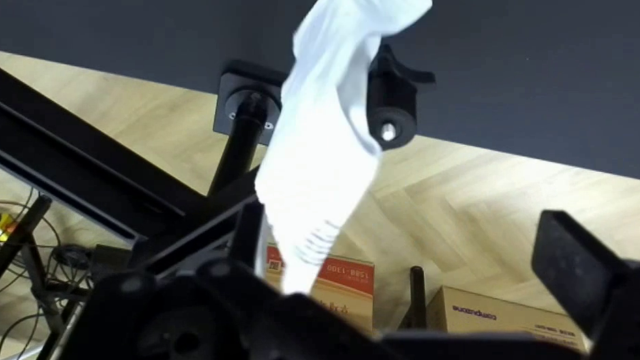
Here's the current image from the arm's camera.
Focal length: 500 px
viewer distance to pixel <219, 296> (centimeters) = 10.6
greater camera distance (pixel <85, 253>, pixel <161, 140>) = pixel <85, 253>
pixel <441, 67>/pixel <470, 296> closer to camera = pixel <441, 67>
